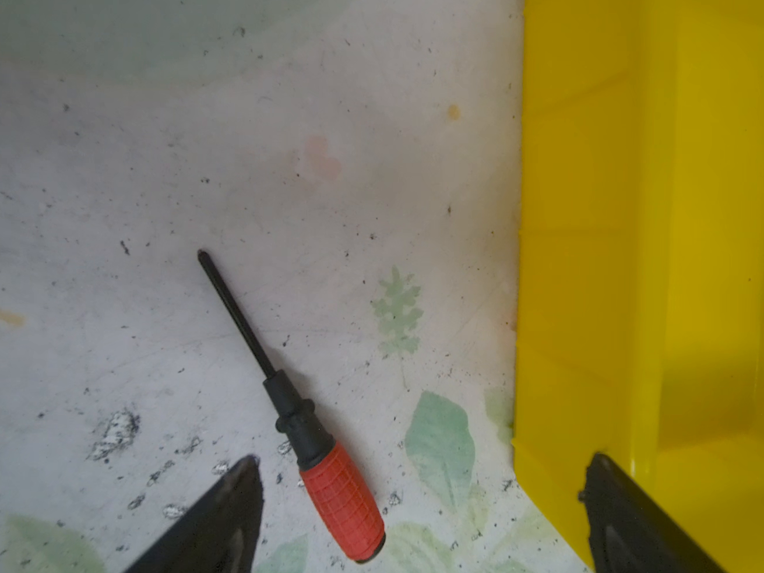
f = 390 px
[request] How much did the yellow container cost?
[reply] I can't tell what it cost just from looking at it.
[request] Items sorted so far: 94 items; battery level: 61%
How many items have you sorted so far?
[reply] I've sorted 94 items so far.
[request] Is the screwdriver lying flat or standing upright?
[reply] It's lying flat on the surface.
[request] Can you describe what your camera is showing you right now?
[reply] I'm looking down at a pale, worn surface with a faded leaf pattern and some dark specks and scuffs. A screwdriver with a red and black handle lies on it, and part of a yellow plastic container fills the right side. Two dark gripper fingers poke in at the bottom edge.
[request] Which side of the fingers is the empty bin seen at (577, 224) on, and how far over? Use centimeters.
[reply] Right: 5.3 cm.
